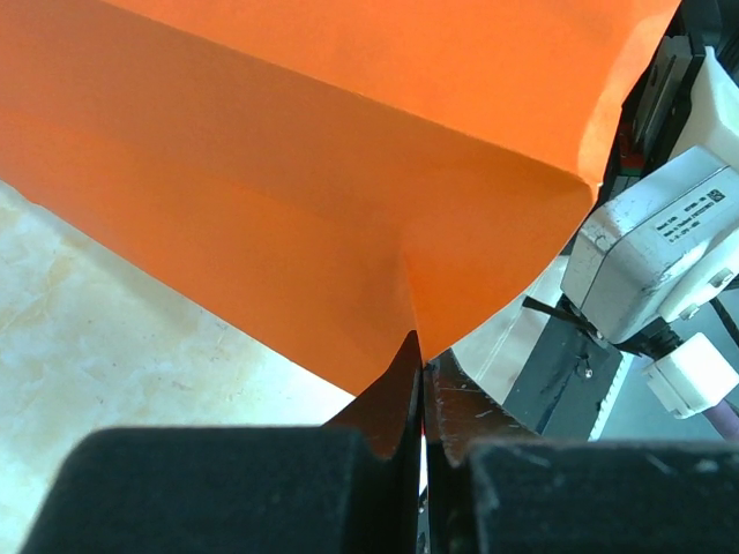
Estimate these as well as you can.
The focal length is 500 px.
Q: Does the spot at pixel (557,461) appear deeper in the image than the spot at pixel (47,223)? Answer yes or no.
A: No
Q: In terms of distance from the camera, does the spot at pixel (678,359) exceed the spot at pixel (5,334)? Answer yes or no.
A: No
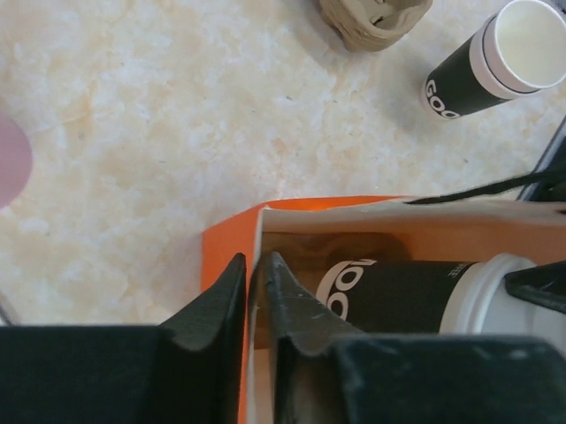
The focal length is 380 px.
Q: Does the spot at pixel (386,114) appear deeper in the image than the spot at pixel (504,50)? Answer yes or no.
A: Yes
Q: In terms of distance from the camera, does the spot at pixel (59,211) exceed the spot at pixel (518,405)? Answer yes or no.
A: Yes
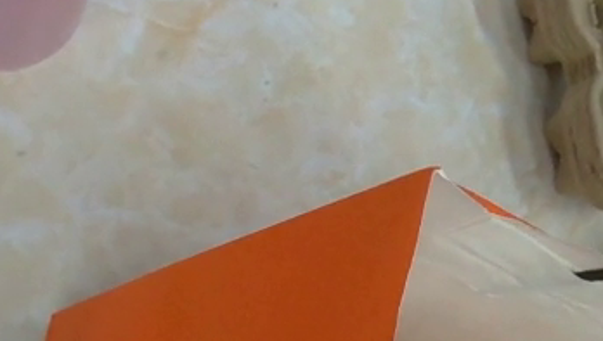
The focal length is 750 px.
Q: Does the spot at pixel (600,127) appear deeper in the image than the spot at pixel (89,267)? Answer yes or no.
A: Yes
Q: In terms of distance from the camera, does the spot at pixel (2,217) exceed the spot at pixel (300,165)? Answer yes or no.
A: No
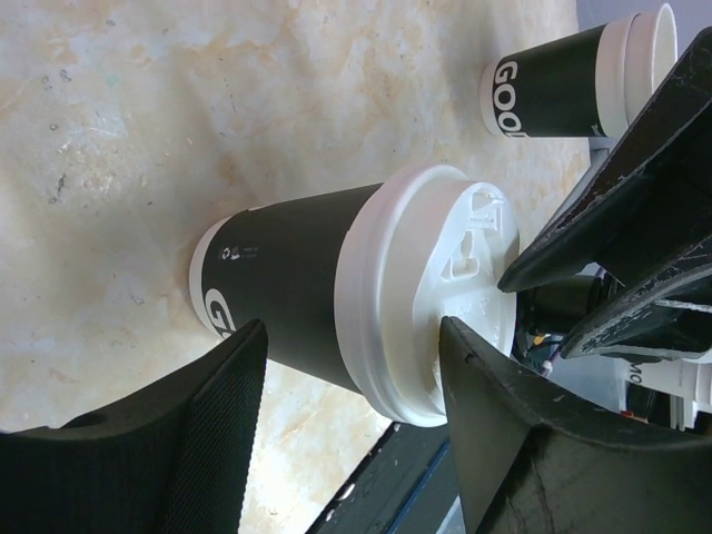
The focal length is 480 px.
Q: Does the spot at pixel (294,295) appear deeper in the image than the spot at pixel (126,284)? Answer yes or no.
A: No
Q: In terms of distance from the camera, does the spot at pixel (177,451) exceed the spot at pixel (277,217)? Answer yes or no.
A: No
